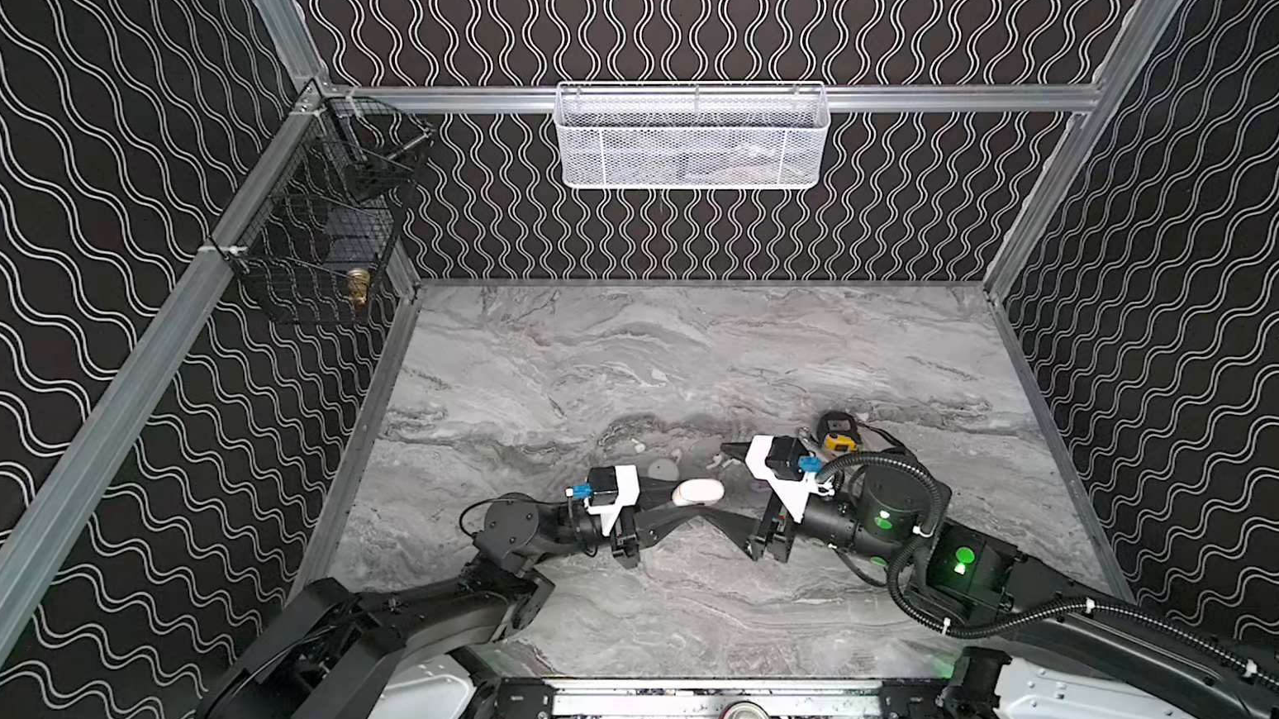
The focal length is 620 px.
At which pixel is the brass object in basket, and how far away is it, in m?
(355, 275), 0.838 m
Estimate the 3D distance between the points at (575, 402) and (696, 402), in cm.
20.6
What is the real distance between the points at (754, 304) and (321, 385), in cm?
76.2
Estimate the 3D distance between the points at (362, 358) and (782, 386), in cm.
74.9
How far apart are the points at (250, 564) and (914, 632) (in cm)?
88.8
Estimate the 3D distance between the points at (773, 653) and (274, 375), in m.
0.78
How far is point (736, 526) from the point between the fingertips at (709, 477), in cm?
7.5
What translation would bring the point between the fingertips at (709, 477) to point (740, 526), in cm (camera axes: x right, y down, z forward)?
2.6, 3.4, -6.4
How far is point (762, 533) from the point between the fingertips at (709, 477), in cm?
9.6
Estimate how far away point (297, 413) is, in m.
0.92
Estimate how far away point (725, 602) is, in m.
0.85
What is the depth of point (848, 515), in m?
0.59
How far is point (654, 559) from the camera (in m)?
0.89
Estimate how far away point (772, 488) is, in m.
0.56
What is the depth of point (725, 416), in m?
1.04
